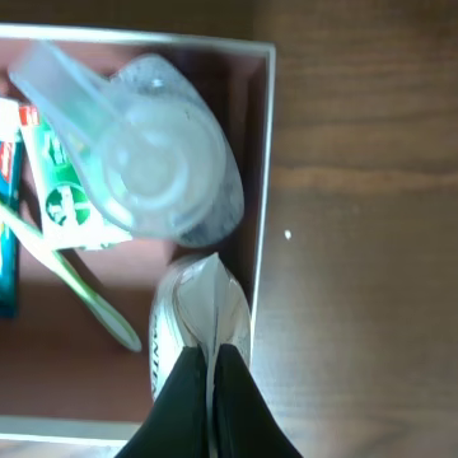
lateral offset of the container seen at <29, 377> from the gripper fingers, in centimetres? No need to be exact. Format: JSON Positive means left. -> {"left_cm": 11}
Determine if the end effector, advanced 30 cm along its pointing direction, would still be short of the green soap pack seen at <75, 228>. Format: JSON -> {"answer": false}
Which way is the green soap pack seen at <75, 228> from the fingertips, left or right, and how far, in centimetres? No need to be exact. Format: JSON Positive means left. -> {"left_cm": 8}
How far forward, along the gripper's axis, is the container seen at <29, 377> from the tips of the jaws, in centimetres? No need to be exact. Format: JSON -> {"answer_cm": 12}
